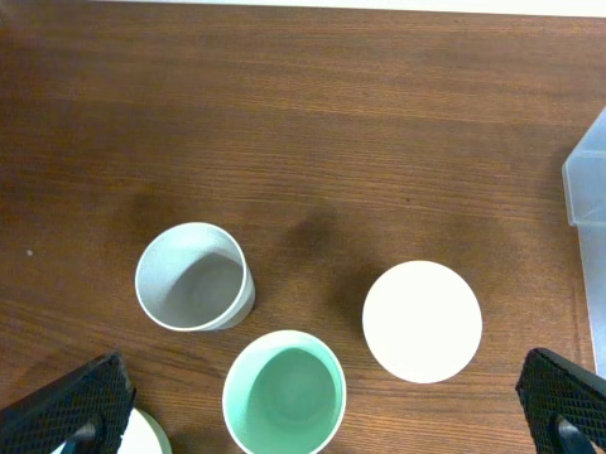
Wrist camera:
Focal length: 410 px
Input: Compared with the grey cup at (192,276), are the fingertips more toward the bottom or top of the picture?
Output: bottom
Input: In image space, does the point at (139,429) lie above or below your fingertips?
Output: below
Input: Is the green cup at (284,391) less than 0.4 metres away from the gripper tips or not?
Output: yep
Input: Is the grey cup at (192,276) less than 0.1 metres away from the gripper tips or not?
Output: nope
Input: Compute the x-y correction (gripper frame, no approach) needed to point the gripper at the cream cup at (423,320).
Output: right: 0.062 metres / down: 0.098 metres
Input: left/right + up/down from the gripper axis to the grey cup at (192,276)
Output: left: 0.118 metres / down: 0.122 metres
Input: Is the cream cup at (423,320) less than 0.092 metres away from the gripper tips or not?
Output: nope
